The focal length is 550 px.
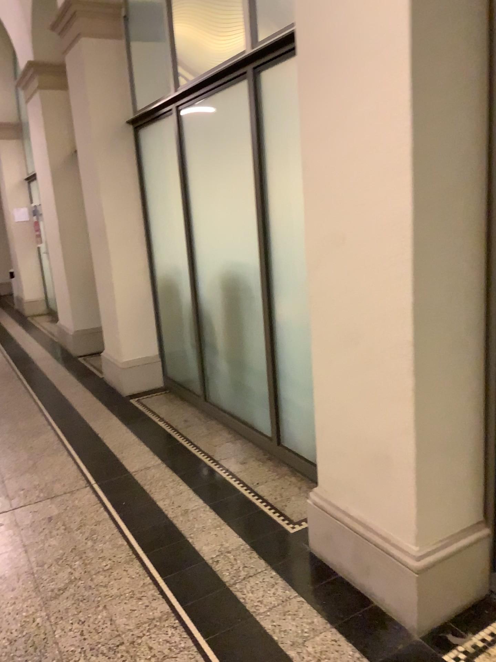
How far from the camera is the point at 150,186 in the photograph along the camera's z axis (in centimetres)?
443

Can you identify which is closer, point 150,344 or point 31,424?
point 31,424

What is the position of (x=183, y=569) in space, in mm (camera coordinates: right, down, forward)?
(-264, 1019, 2287)

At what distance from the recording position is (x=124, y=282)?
456cm

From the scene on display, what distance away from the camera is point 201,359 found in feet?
13.3

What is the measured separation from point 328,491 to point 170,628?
2.54 ft

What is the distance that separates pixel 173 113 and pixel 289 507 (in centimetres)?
262

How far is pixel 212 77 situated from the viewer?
311 centimetres

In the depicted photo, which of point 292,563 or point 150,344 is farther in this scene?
point 150,344

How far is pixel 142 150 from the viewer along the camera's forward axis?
4.43 m

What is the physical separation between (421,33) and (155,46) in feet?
10.8

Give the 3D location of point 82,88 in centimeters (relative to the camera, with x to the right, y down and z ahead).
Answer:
(-125, -179, 419)

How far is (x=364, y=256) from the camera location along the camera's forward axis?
5.96ft

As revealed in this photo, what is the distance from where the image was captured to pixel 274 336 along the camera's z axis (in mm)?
3061

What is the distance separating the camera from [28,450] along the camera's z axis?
3635 millimetres

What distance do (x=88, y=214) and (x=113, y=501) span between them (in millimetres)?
2424

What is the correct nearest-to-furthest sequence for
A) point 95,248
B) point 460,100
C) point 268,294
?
point 460,100, point 268,294, point 95,248

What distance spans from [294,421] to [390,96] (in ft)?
6.03

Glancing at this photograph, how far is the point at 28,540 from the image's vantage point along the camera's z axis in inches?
101

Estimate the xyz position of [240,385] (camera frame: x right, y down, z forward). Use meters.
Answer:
(-0.04, 0.39, 3.51)

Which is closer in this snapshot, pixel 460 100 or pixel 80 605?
pixel 460 100

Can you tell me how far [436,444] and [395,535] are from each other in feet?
1.16

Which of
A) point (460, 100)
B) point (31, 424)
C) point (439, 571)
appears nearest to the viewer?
point (460, 100)
